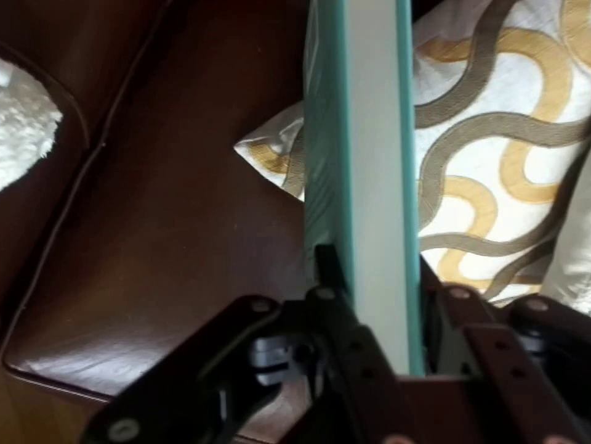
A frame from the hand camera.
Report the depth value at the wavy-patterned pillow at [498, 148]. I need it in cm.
Its depth is about 38.8 cm.
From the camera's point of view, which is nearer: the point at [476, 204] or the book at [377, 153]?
Should be the book at [377, 153].
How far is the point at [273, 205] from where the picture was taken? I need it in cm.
I'd say 46.5 cm.
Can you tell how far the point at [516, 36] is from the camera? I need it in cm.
It's about 36.4 cm away.
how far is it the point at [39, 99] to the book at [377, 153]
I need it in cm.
Looks like 16.9 cm.
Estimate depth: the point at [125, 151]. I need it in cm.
It's roughly 44.1 cm from the lens.
